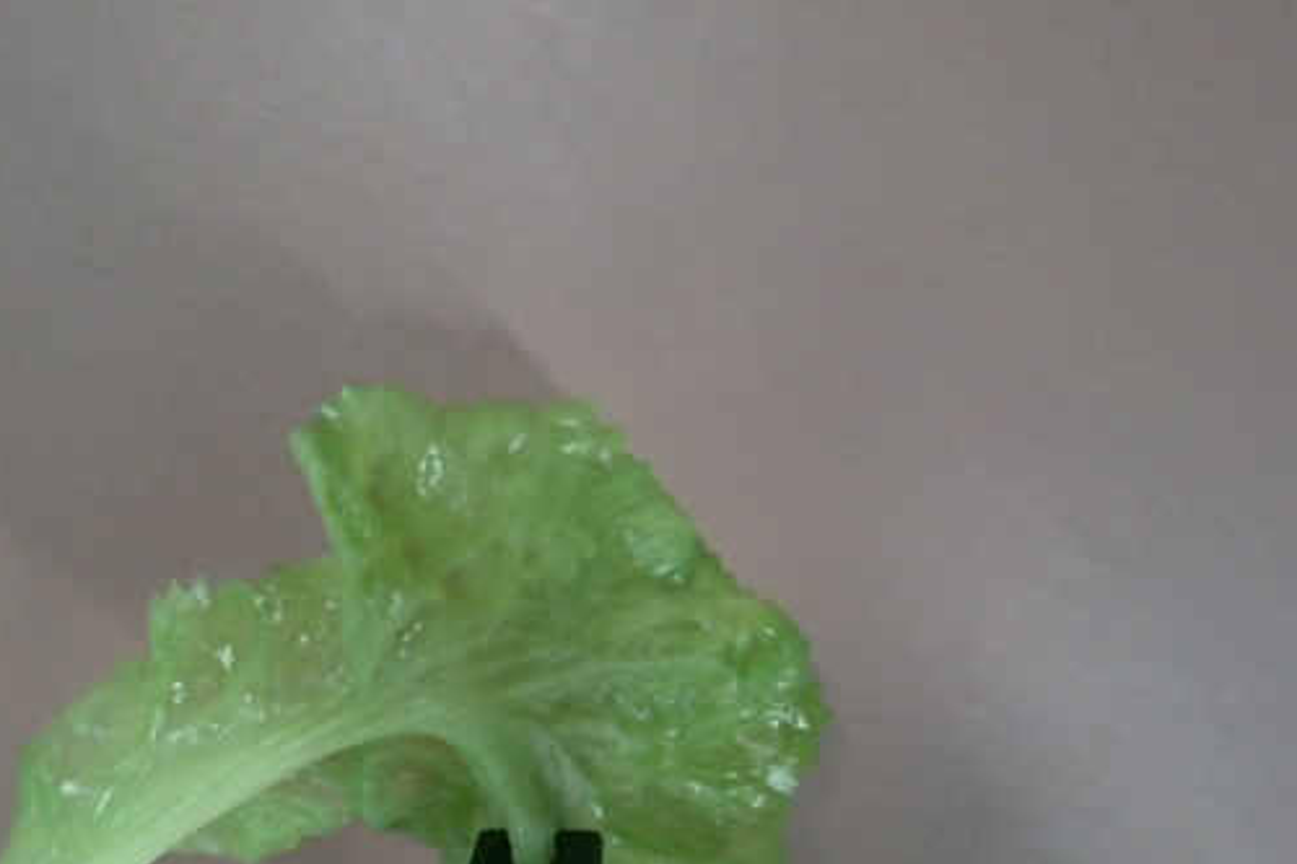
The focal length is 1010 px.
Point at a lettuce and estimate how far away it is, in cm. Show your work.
Position in the image: (520, 647)
Opposite edges: (108, 678), (818, 693)
Size in pixels = √((818 − 108)² + (693 − 678)²) = 710 px
Real size ≈ 12.1 cm
Distance = focal length × real size / size in pixels = 1010 × 12.1 / 710 = 17.2 cm
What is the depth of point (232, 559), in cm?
23.7
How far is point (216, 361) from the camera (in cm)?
22.9
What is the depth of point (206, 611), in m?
0.159
